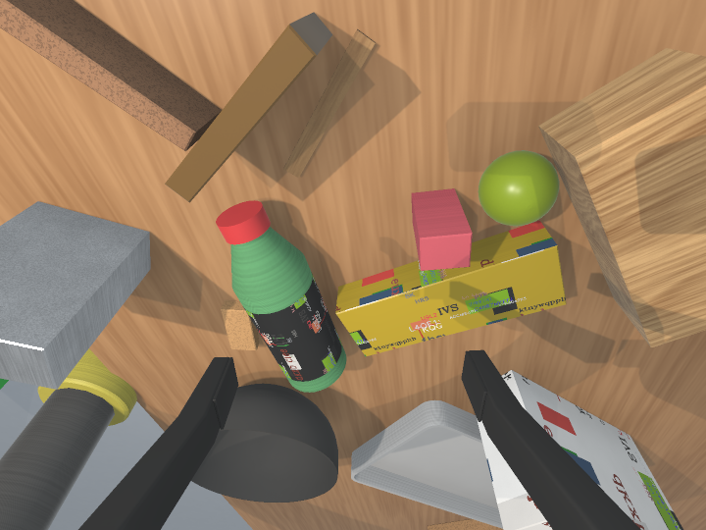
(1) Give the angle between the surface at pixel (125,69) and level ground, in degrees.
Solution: 90
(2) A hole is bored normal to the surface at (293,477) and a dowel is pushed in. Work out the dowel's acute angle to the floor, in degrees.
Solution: 12
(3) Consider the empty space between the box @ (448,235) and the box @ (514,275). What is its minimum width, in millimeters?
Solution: 24
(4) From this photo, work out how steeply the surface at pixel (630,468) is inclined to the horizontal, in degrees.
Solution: 90
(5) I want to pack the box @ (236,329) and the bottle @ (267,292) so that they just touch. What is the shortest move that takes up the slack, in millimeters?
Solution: 18
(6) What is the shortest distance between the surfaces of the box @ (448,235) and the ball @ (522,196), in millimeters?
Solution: 11
